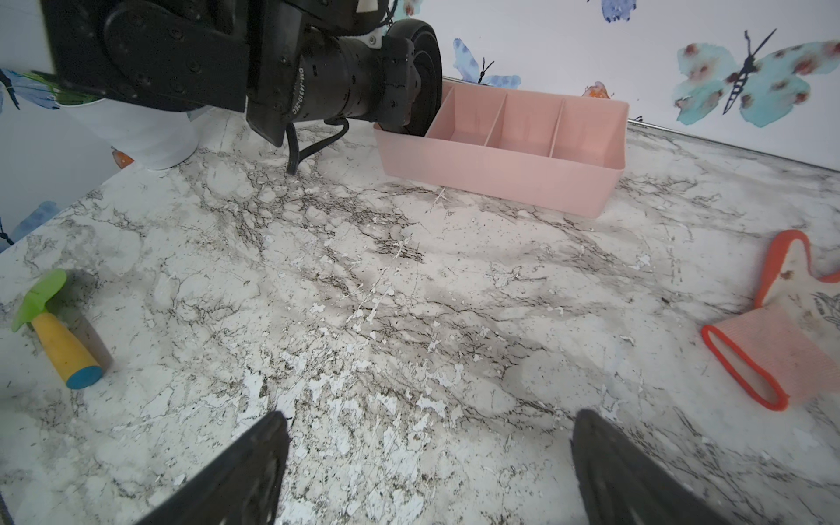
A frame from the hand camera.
**Question:** Does the small trowel lie on the left-hand or right-hand side of the gripper?
(a) right (b) left
**Answer:** (b) left

**Question:** In the approach direction, what's the distance between the fingertips and the small trowel?
(a) 124.9 centimeters (b) 61.5 centimeters (c) 30.3 centimeters (d) 14.9 centimeters
**Answer:** (d) 14.9 centimeters

